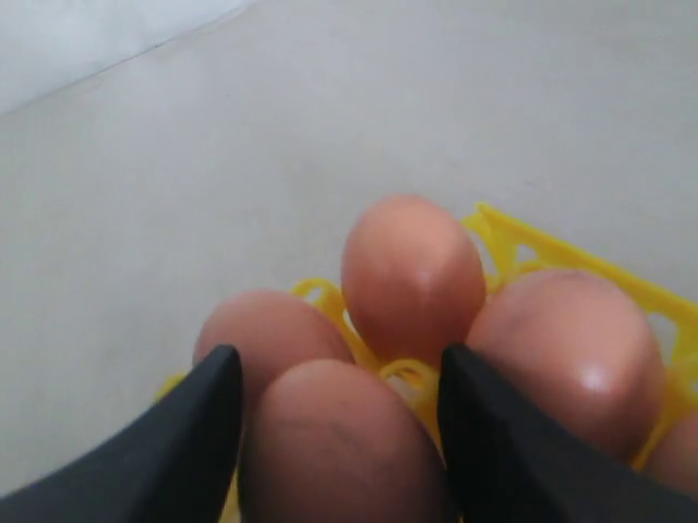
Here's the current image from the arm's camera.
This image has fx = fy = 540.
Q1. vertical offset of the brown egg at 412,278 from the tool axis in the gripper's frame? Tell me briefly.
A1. 1.4 cm up in the wrist view.

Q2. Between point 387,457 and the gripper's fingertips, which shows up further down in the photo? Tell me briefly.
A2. In the photo, point 387,457 appears further down.

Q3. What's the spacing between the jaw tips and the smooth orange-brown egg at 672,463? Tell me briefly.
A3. 6.3 cm away.

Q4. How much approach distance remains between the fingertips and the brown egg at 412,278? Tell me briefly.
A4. Still 2.3 cm.

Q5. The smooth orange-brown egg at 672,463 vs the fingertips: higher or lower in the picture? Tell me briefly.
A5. In the picture, the smooth orange-brown egg at 672,463 appears lower than the fingertips.

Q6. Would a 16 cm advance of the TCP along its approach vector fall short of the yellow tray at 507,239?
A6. no

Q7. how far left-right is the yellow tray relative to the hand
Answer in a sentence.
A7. It comes to 7.3 cm to the right.

